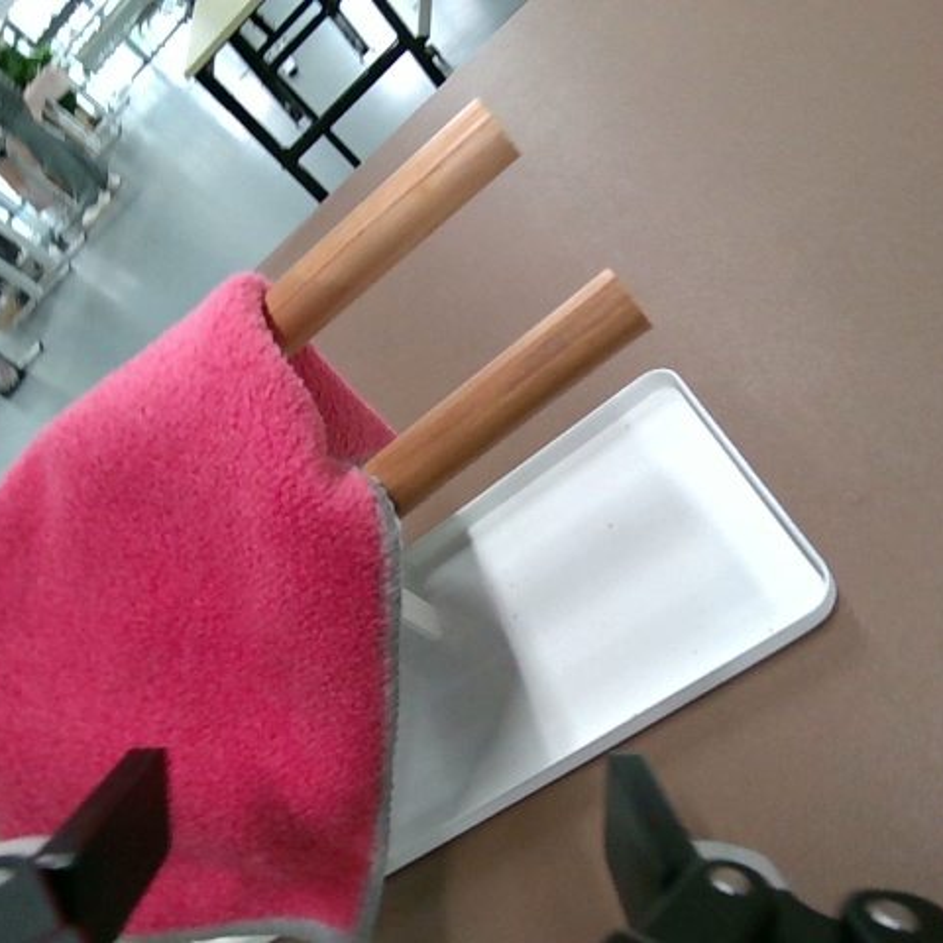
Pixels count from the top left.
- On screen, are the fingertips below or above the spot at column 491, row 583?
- below
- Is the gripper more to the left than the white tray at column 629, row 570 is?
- yes
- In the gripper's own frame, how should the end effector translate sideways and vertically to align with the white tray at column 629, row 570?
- right: 7.0 centimetres, up: 2.8 centimetres
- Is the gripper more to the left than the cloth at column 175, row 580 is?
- no
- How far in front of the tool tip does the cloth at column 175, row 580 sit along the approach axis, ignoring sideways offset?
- about 1.2 centimetres
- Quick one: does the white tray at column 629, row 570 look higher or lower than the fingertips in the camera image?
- higher
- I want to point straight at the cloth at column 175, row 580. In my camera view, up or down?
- up
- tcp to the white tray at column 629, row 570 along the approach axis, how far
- about 7.3 centimetres
